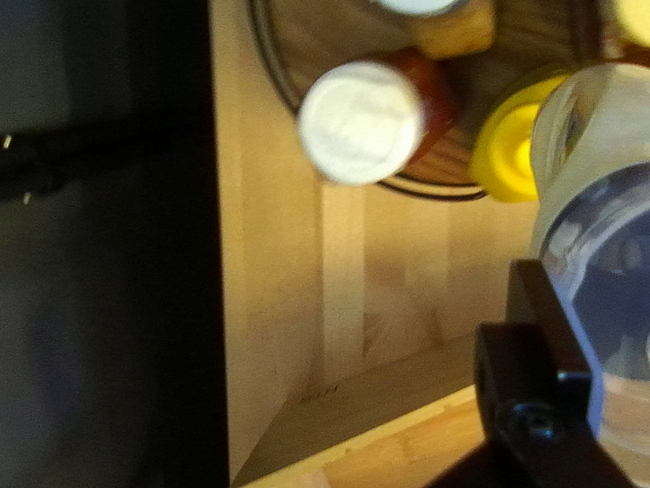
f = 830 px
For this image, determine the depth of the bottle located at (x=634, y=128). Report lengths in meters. Around 0.190 m.
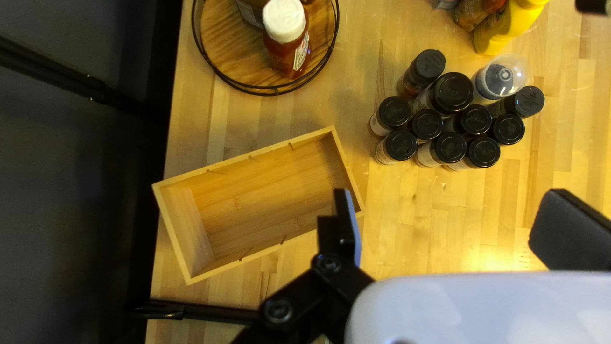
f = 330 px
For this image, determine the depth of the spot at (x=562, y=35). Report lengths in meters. Around 0.572 m.
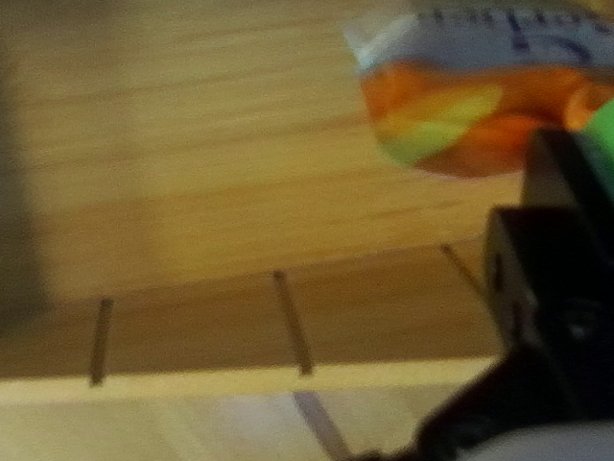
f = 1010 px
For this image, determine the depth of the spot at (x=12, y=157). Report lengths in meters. Around 0.333 m.
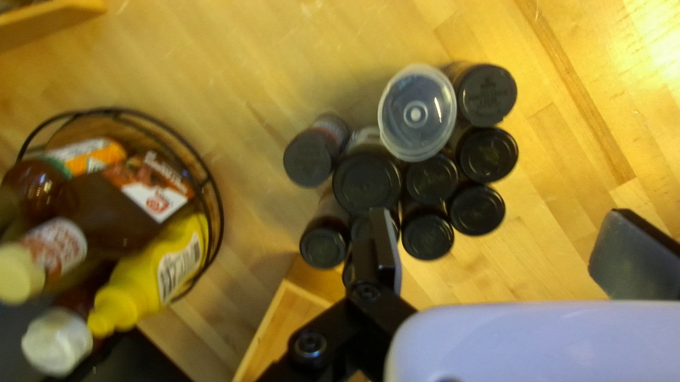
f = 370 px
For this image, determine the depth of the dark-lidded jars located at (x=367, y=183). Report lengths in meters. Around 0.286 m.
